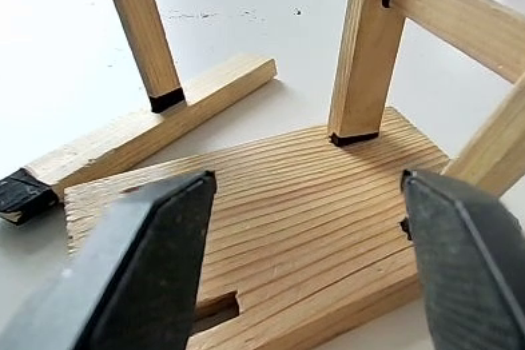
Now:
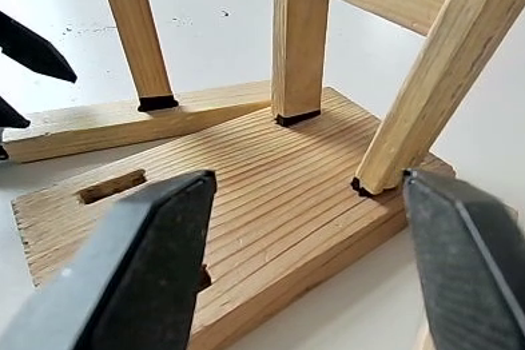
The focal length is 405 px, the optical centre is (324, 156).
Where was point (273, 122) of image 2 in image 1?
[327, 139]
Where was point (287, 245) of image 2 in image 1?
[323, 284]
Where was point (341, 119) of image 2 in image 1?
[400, 146]
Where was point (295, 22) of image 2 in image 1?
[366, 41]
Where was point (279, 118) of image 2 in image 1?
[334, 136]
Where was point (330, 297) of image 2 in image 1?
[360, 345]
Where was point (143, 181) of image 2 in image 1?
hidden
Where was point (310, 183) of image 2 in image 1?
[357, 216]
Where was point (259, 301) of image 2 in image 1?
[285, 341]
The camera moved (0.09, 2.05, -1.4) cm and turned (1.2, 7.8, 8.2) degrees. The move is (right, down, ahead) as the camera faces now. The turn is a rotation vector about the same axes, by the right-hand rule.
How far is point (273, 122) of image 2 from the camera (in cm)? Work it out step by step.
In image 1: (327, 139)
Lens distortion: small
Corrected for the turn = (327, 139) rotated by (-1.2, -7.8, -8.2) degrees = (270, 151)
Disparity in y = 151 − 122 = 29 px
Pixels from centre = 151 − 156 = -5 px
Depth = (focal length × move down − pixels from centre × move ahead) ÷ disparity = (405 × 2.05 − (-5) × (-1.4)) ÷ 29 = (830.25 − 7) ÷ 29 = 823.25 ÷ 29 = 28.4 cm
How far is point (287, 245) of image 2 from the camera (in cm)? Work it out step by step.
In image 1: (323, 284)
Lens distortion: small
Corrected for the turn = (323, 284) rotated by (-1.2, -7.8, -8.2) degrees = (287, 297)
Disparity in y = 297 − 245 = 52 px
Pixels from centre = 297 − 156 = 141 px
Depth = (focal length × move down − pixels from centre × move ahead) ÷ disparity = (405 × 2.05 − 141 × (-1.4)) ÷ 52 = (830.25 − (-197.4)) ÷ 52 = 1027.65 ÷ 52 = 19.8 cm
